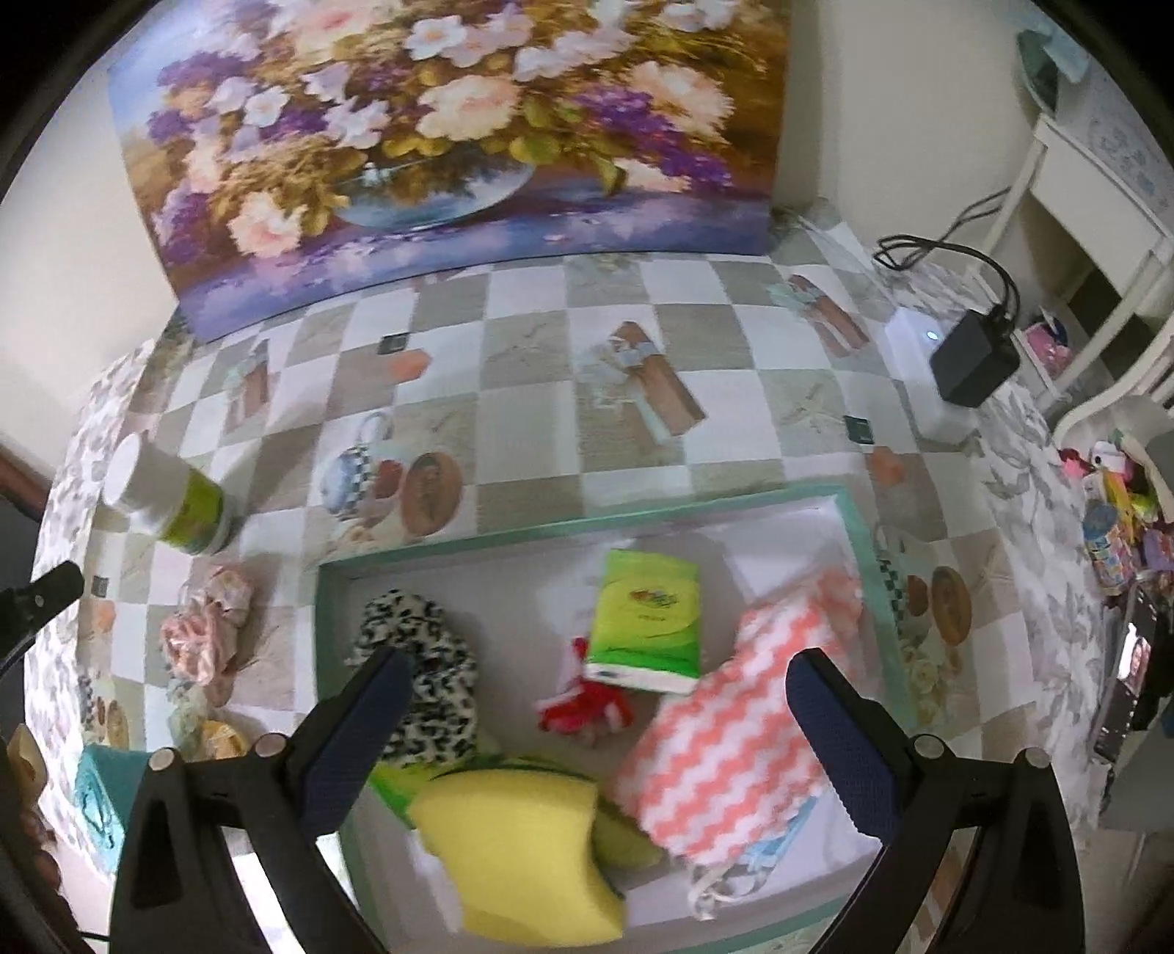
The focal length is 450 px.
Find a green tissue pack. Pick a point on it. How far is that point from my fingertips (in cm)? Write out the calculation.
Where the fingertips would meet: pixel (598, 641), depth ~ 12.9 cm
Green tissue pack: pixel (646, 643), depth ~ 17.9 cm
Forward = object depth - fingertip depth = 17.9 - 12.9 = 5.0 cm
Right of the fingertips ~ 2.0 cm
Down from the fingertips ~ 1.5 cm
Total distance = sqrt(forward**2 + right**2 + down**2) = sqrt(5.0**2 + 2.0**2 + 1.5**2) = 5.6 cm
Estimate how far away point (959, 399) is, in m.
0.239
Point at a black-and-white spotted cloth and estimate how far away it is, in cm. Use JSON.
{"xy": [438, 730], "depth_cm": 16.6}
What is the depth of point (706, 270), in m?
0.324
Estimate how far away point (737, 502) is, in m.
0.220
